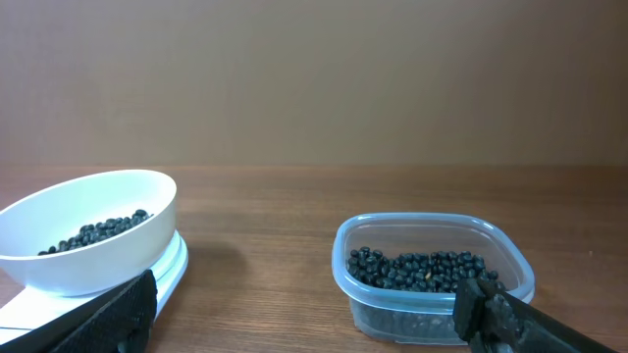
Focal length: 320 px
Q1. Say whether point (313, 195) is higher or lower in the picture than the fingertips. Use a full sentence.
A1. In the picture, point (313, 195) appears higher than the fingertips.

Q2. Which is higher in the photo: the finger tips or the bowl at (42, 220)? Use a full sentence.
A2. In the photo, the bowl at (42, 220) appears higher than the finger tips.

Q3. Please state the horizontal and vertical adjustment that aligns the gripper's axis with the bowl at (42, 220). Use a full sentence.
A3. Aligning the claw with the bowl at (42, 220) in gripper coordinates takes 29.4 centimeters left and 11.6 centimeters down.

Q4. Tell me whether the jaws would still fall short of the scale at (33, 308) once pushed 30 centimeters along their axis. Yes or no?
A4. no

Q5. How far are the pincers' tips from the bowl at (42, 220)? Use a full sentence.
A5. From the fingertips, the distance to the bowl at (42, 220) comes to 38.5 centimeters.

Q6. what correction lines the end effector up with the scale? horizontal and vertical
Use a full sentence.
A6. Before approaching the scale, the arm must first move 26.5 centimeters left and 16.9 centimeters down.

